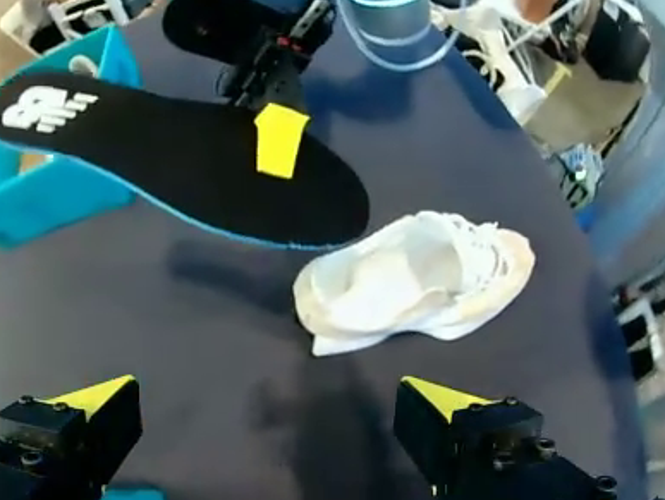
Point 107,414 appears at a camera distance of 71 millimeters.
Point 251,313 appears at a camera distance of 416 millimeters.
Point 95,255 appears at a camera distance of 448 millimeters.
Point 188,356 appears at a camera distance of 392 millimeters.
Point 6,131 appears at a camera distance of 135 millimeters.
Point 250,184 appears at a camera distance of 195 millimeters.
